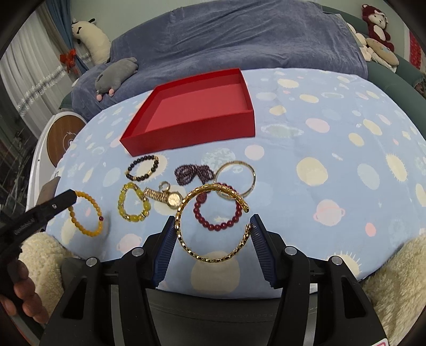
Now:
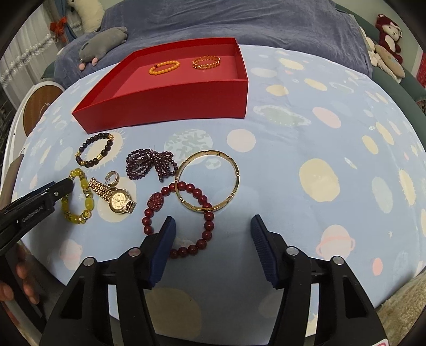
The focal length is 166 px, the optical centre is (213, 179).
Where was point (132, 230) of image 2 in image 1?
[186, 218]
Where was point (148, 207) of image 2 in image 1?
[196, 201]
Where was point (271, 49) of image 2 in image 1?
[271, 71]
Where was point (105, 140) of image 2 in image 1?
[151, 160]
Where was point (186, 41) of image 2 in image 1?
[200, 75]
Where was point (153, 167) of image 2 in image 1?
[196, 175]
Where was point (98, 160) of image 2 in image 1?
[148, 175]
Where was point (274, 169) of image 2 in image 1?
[278, 168]
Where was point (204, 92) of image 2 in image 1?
[225, 121]
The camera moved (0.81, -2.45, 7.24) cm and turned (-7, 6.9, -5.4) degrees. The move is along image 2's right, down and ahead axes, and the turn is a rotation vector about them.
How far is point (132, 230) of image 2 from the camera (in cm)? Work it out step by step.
In image 1: (186, 218)
Lens distortion: too large to triangulate
Depth by eye ≈ 12.5 cm
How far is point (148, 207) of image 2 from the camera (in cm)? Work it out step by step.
In image 1: (196, 201)
Lens distortion: too large to triangulate
Depth by eye ≈ 13.5 cm
